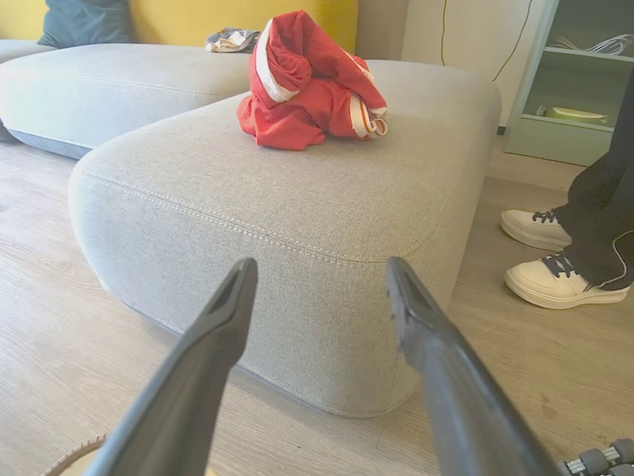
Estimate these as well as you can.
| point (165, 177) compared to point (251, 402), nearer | point (165, 177) |
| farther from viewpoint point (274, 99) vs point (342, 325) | point (274, 99) |
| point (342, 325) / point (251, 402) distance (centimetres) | 31 |
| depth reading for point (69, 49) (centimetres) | 120 |
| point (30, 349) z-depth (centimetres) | 62 |
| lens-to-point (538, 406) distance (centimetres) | 54 |
